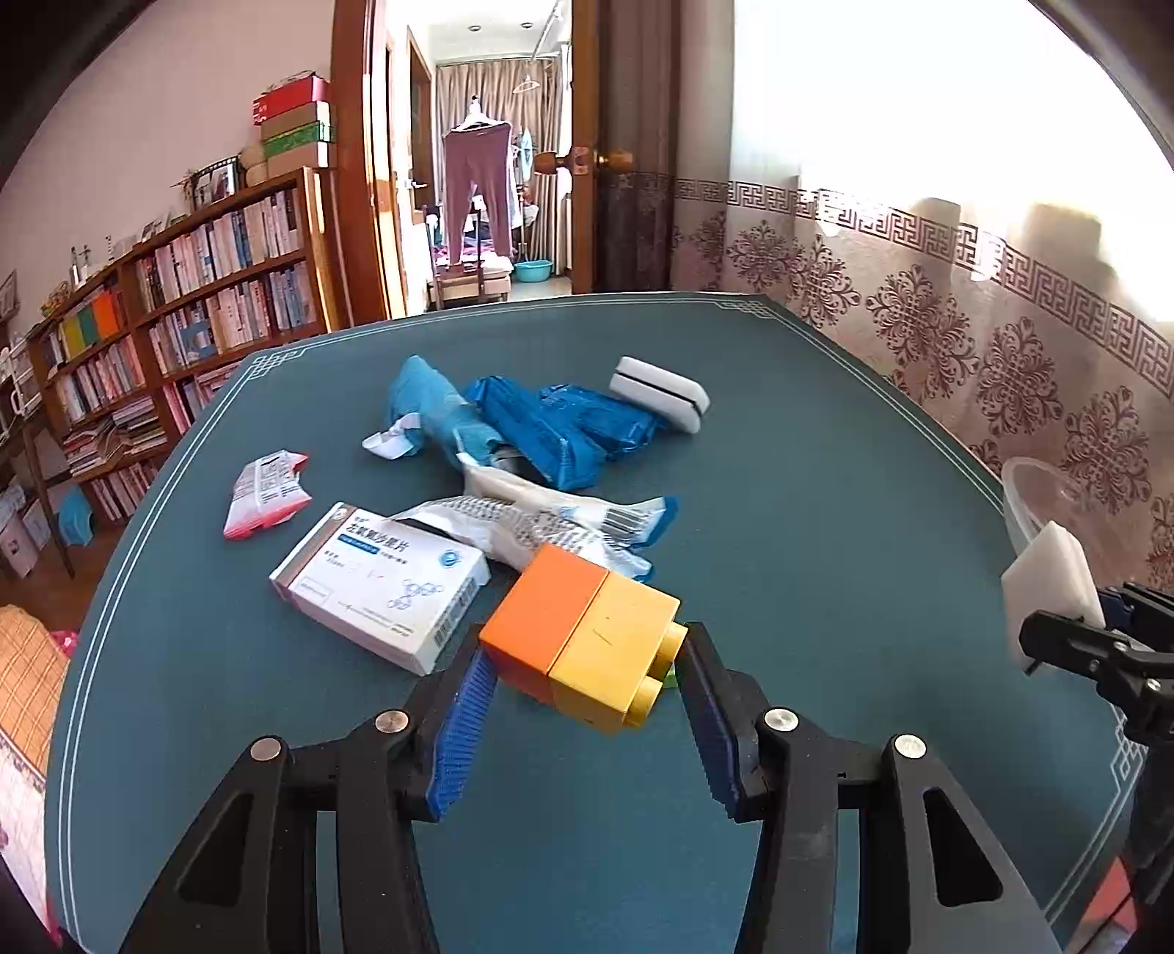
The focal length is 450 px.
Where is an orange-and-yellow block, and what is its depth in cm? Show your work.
Position in the image: (588, 641)
Edge pixels: (501, 602), (664, 676)
Apparent size = √((664 - 501)² + (676 - 602)²) = 179 px
Real size ≈ 4.3 cm
Distance from the camera = focal length · real size / apparent size = 450 · 4.3 / 179 = 10.8 cm
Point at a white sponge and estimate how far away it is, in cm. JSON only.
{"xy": [670, 395], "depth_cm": 28.4}
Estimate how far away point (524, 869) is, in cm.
12.3
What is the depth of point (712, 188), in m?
0.739
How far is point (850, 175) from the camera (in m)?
0.374
